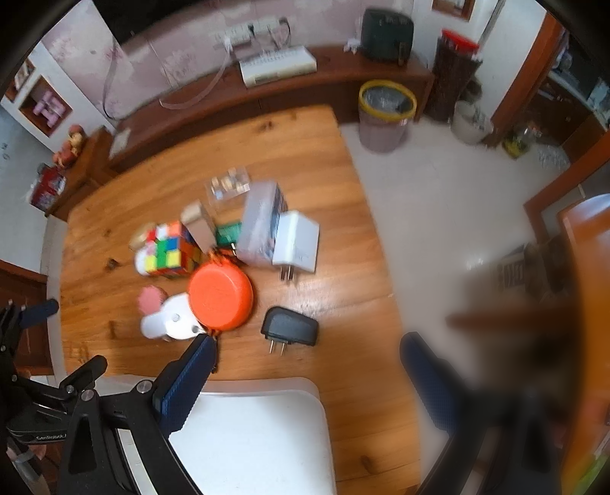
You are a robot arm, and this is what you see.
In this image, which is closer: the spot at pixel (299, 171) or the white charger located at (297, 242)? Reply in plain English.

That's the white charger located at (297, 242).

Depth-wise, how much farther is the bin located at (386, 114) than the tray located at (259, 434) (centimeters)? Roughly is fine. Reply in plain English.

The gap is 52 centimetres.

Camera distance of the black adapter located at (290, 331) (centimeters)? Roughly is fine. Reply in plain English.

Roughly 23 centimetres.

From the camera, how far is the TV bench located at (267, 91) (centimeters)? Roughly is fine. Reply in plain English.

Estimated at 75 centimetres.

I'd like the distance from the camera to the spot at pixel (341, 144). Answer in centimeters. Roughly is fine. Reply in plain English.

The camera is 31 centimetres from the spot at pixel (341, 144).

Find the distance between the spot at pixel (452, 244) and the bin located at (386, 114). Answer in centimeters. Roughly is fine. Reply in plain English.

My estimate is 62 centimetres.

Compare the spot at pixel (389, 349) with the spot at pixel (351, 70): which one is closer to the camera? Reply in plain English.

The spot at pixel (389, 349), I think.

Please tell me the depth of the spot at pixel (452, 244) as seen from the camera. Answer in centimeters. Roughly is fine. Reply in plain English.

Looks like 90 centimetres.

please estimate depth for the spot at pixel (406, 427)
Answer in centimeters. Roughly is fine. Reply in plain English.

22 centimetres or so.

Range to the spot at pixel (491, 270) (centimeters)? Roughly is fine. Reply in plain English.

85 centimetres.

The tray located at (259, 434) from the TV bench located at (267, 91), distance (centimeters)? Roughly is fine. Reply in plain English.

Straight line: 107 centimetres.

